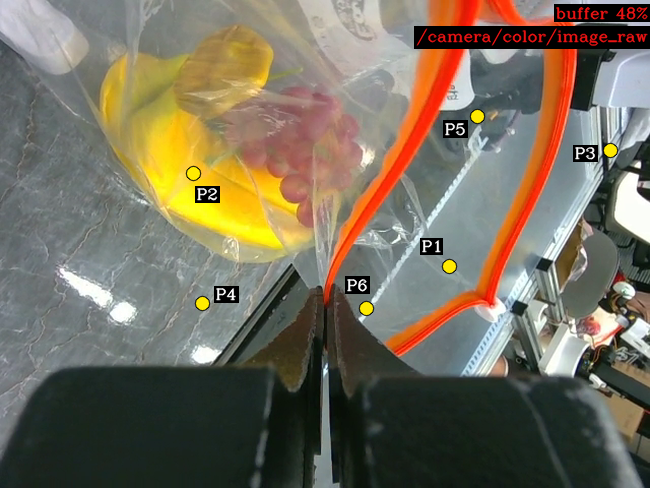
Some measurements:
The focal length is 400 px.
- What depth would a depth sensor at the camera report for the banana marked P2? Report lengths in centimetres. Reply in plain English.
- The camera is separated from the banana marked P2 by 25.3 cm.
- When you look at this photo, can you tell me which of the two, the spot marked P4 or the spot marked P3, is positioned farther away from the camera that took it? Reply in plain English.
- Of the spot marked P4 and the spot marked P3, the one sitting further away is the spot marked P3.
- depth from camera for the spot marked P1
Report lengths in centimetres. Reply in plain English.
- The z-distance from the camera to the spot marked P1 is 59.6 cm.
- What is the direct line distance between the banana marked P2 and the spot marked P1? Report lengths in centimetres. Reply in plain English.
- Straight-line distance, the banana marked P2 to the spot marked P1: 44.0 cm.
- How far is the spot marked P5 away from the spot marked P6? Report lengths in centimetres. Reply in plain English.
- The vector from the spot marked P5 to the spot marked P6 has a length of 29.6 cm.
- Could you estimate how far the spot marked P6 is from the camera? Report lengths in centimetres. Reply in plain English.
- As far as I can tell, the spot marked P6 is 49.3 cm from the camera.
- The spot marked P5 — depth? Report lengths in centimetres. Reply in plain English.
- The range from the camera to the spot marked P5 is 52.9 cm.
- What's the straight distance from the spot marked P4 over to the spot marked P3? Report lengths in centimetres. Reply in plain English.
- The vector from the spot marked P4 to the spot marked P3 has a length of 101.6 cm.
